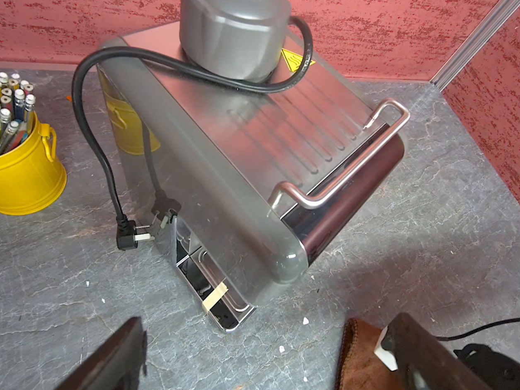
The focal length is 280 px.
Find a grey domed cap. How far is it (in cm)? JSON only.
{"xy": [231, 21], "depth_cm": 16.9}
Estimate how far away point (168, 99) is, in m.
0.18
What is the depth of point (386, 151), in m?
0.21
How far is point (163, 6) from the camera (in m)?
0.50
